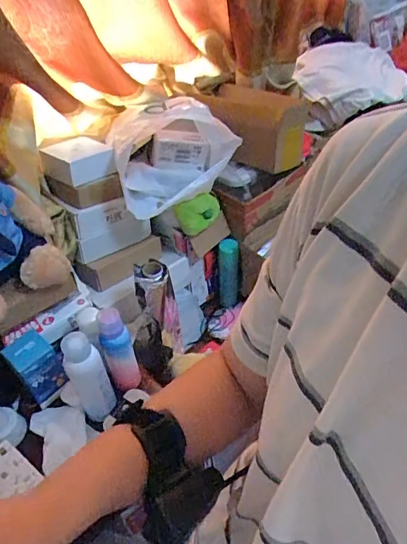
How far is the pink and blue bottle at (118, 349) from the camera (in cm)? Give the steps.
Edges: (105, 308), (128, 390)
Actual size ≈ 12.8 cm
Apparent size = √((128 − 105)² + (390 − 308)²) = 85 px
Focal length ≈ 430 px
Depth = focal length × actual size / apparent size = 430 × 12.8 / 85 = 64.8 cm
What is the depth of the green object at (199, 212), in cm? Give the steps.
Edges: (178, 223), (219, 204)
Actual size ≈ 8.7 cm
Apparent size = √((219 − 178)² + (223 − 204)²) = 45 px
Depth = focal length × actual size / apparent size = 430 × 8.7 / 45 = 83.1 cm
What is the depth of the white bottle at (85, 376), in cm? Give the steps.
Edges: (69, 333), (106, 416)
Actual size ≈ 12.7 cm
Apparent size = √((106 − 69)² + (416 − 333)²) = 91 px
Depth = focal length × actual size / apparent size = 430 × 12.7 / 91 = 60.0 cm
